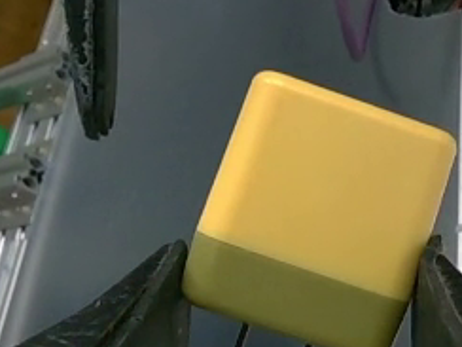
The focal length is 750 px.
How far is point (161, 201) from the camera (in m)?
0.586
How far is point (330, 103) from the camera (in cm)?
13.2
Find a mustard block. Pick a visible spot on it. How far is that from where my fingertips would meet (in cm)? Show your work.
Where the fingertips would meet: at (301, 259), depth: about 14.9 cm
Mustard block: at (332, 181), depth: about 13.2 cm
Forward = object depth - fingertip depth = 13.2 - 14.9 = -1.7 cm
Right of the fingertips: about 0.6 cm
Down from the fingertips: about -1.6 cm
Straight-line distance = sqrt(forward^2 + right^2 + down^2) = sqrt((-1.7)^2 + 0.6^2 + (-1.6)^2) = 2.4 cm
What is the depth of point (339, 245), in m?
0.132
